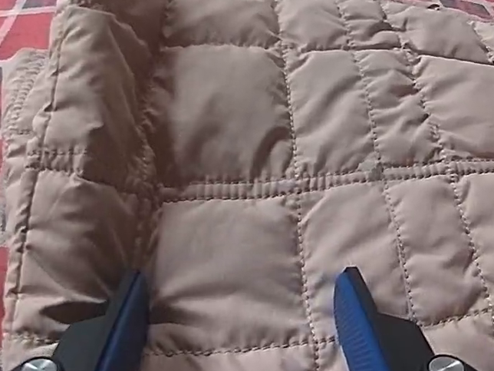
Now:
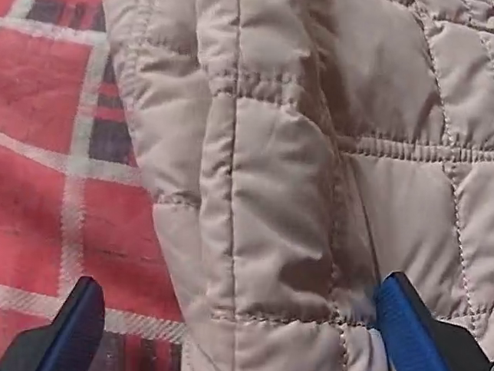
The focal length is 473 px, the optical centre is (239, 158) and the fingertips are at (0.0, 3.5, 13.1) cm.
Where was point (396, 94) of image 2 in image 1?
[227, 139]
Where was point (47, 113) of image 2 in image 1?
out of view
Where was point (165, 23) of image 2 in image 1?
[28, 115]
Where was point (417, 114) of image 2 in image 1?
[254, 153]
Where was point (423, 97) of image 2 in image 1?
[260, 136]
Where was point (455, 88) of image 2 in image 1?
[309, 118]
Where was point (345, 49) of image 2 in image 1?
[177, 106]
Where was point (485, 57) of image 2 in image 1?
[355, 76]
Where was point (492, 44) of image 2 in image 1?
[368, 61]
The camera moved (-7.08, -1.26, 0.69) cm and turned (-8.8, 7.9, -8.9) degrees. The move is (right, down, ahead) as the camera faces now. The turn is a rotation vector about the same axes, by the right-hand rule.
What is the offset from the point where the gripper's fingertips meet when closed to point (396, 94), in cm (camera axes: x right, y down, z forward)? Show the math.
Same point in image 1: (227, 139)
Lens distortion: small
With the camera's turn undone = (227, 139) rotated by (8.8, -7.9, 8.9) degrees = (169, 58)
Parallax in x = 169 - 396 = -227 px
Pixels from centre = 169 - 239 = -70 px
Depth = (focal length × move right - pixels from centre × move ahead) / parallax = (473 × (-7.08) - (-70) × 0.69) / (-227) = (-3348.84 - (-48.3)) / (-227) = -3300.54 / (-227) = 14.5 cm
Right of the camera ≈ 5.0 cm
Down from the camera ≈ -2.0 cm
From the fingertips = (right, down, depth) - fingertips = (5.0, -2.0, 14.5) - (0.0, 3.5, 13.1) = (5.0, -5.5, 1.4) cm
Between the fingers? no
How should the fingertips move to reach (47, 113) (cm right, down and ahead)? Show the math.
Same point in image 1: out of view, so can't triangulate
Estimated depth ≈ 15.3 cm
Right of the camera ≈ -6.6 cm
Down from the camera ≈ -1.5 cm
From the fingertips = (right, down, depth) - fingertips = (-6.6, -1.5, 15.3) - (0.0, 3.5, 13.1) = (-6.6, -5.0, 2.2) cm
Between the fingers? no
